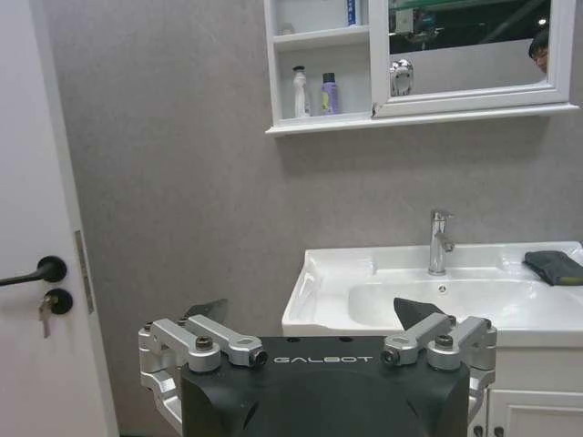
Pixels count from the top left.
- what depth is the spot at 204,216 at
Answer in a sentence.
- Seen from the camera, the spot at 204,216 lies at a depth of 1135 mm.
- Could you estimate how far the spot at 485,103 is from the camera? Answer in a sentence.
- The estimated depth of the spot at 485,103 from the camera is 884 mm.
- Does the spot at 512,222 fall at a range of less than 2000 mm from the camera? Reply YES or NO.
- YES.
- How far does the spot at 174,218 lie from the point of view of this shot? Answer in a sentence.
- The depth of the spot at 174,218 is 1149 mm.
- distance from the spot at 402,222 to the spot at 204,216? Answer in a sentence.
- Measured point to point, the spot at 402,222 and the spot at 204,216 are 608 mm apart.
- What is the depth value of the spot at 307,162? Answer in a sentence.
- The camera depth at the spot at 307,162 is 1063 mm.
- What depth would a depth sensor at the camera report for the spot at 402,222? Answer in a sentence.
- The spot at 402,222 lies at roughly 1069 mm from the camera.
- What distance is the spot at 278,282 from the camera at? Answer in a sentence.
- From where the picture was taken, the spot at 278,282 is about 1148 mm away.
